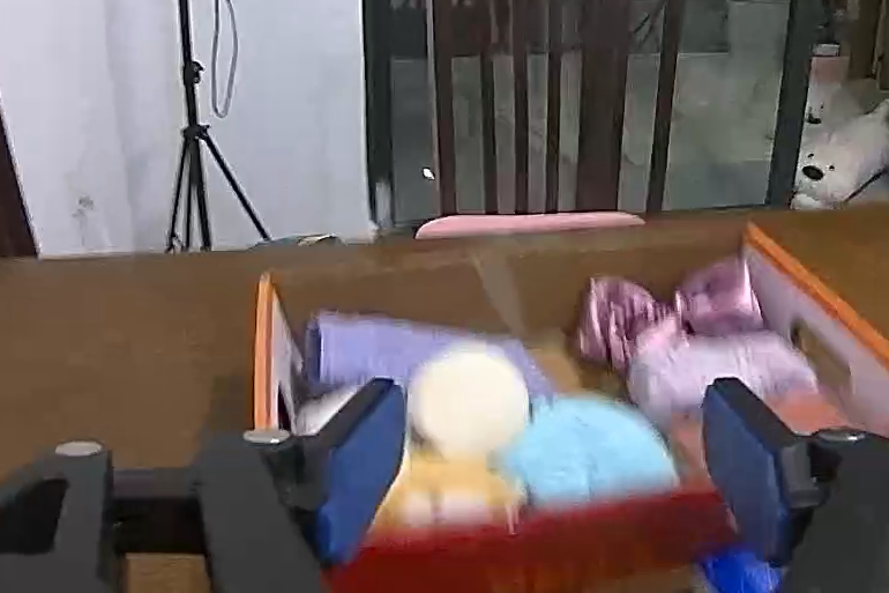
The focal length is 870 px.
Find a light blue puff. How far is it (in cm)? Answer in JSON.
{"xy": [590, 446], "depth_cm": 42.8}
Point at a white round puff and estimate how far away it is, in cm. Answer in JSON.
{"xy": [471, 394], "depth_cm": 43.7}
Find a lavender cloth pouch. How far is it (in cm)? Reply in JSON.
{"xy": [376, 346], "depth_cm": 45.6}
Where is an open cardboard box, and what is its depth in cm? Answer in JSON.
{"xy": [861, 340], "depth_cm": 46.5}
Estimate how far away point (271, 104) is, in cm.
193.4
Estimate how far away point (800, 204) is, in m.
2.504
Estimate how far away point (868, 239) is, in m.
0.749
